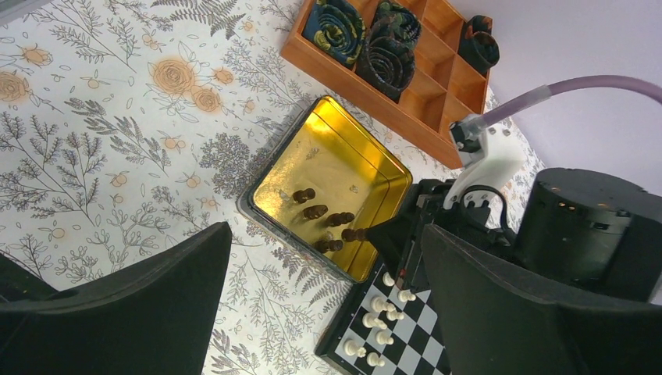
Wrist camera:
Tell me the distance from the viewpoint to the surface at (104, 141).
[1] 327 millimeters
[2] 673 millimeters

[1] 327 millimeters

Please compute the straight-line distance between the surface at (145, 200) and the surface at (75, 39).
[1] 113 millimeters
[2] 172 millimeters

[2] 172 millimeters

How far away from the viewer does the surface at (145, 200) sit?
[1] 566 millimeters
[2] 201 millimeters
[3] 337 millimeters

[3] 337 millimeters

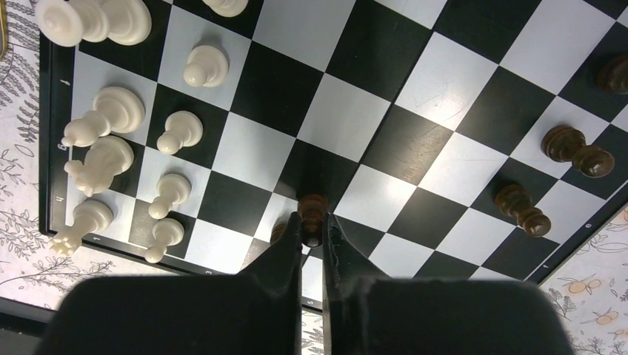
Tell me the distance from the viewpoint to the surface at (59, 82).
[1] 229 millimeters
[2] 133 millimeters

[2] 133 millimeters

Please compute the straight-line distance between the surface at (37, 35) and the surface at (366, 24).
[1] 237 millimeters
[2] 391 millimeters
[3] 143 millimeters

[3] 143 millimeters

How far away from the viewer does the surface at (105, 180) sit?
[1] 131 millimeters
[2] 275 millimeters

[1] 131 millimeters

